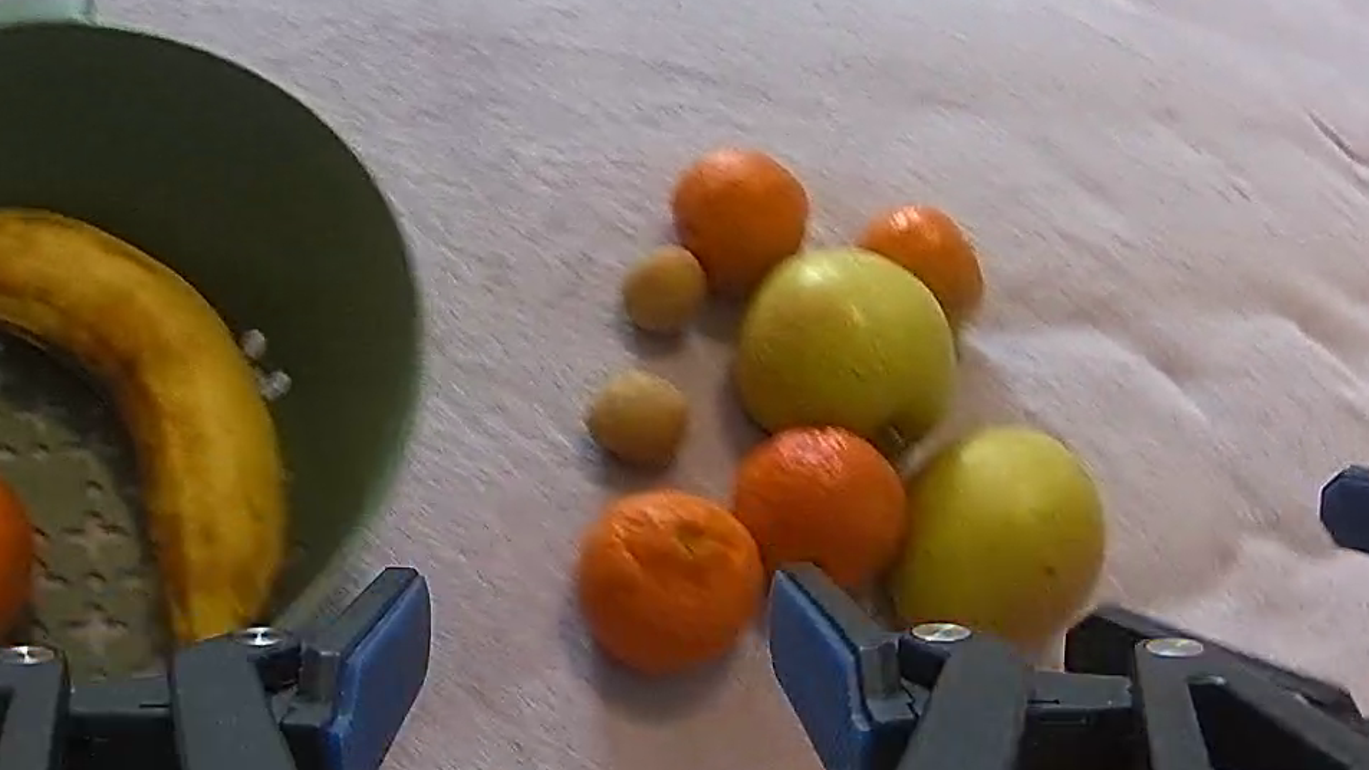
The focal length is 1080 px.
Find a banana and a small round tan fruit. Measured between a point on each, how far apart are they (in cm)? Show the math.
Banana: pixel (53, 279), depth ~ 25.6 cm
Small round tan fruit: pixel (635, 415), depth ~ 29.3 cm
Gap in the image plane ~ 15.7 cm
Depth gap = 29.3 - 25.6 = 3.7 cm
Total distance = sqrt(gap in the image plane**2 + depth gap**2) = sqrt(15.7**2 + 3.7**2) = 16.1 cm
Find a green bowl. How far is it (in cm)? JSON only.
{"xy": [125, 130], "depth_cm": 26.7}
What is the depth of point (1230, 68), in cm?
55.1
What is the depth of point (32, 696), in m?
0.083
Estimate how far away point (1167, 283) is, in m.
0.404
